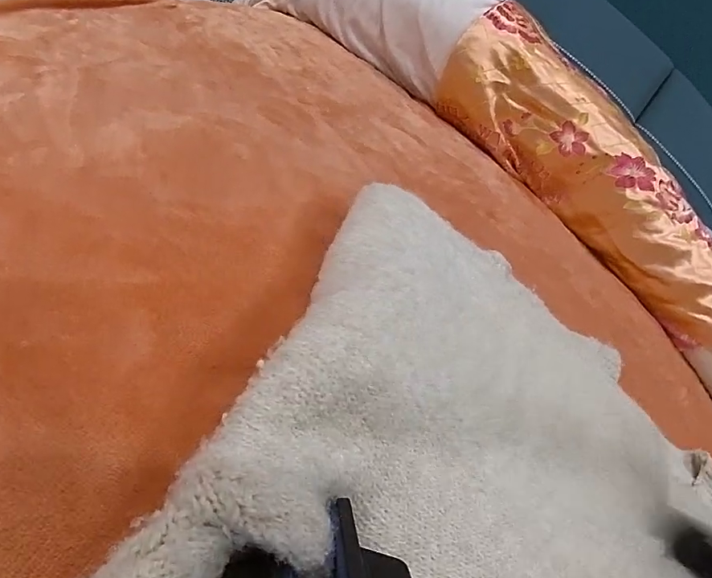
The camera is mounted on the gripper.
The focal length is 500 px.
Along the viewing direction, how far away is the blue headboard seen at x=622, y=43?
Approximately 136.4 cm.
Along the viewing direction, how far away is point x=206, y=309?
Approximately 14.1 cm.
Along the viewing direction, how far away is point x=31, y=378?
Approximately 9.2 cm.
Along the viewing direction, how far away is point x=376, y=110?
Approximately 50.5 cm.
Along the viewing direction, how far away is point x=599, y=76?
Approximately 141.5 cm.
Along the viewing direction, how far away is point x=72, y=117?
Approximately 17.8 cm.
